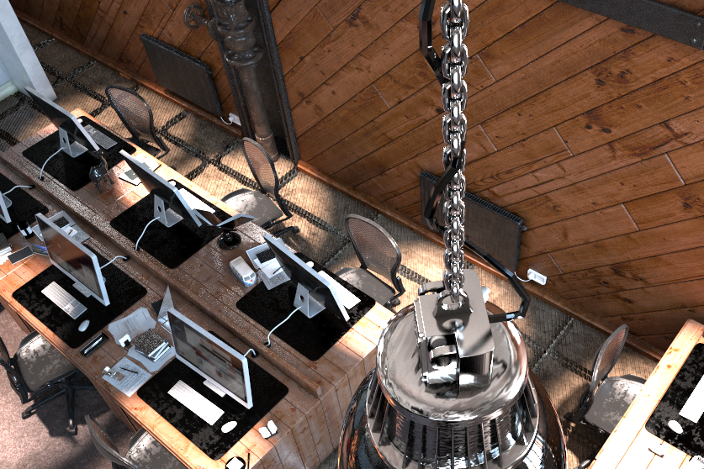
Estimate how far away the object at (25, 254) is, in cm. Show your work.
Edge pixels: (7, 257), (46, 248)
Real span ~ 31.5 cm
Span in pixels = sqrt((46 - 7)**2 + (257 - 248)**2) = 40 px
Focal length ~ 750 px
Distance from the camera = focal length * real span / span in pixels = 750 * 31.5 / 40 = 590.6 cm
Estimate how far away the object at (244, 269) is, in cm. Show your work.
Edge pixels: (232, 259), (254, 284)
Real span ~ 25.0 cm
Span in pixels = sqrt((254 - 232)**2 + (284 - 259)**2) = 33 px
Distance from the camera = focal length * real span / span in pixels = 750 * 25.0 / 33 = 568.2 cm
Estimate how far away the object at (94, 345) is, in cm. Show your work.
Edge pixels: (82, 354), (106, 334)
Real span ~ 22.6 cm
Span in pixels = sqrt((106 - 82)**2 + (354 - 334)**2) = 31 px
Distance from the camera = focal length * real span / span in pixels = 750 * 22.6 / 31 = 546.8 cm
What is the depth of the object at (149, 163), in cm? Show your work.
Edge pixels: (150, 159), (127, 182)
Real span ~ 28.5 cm
Span in pixels = sqrt((150 - 127)**2 + (182 - 159)**2) = 33 px
Distance from the camera = focal length * real span / span in pixels = 750 * 28.5 / 33 = 647.7 cm
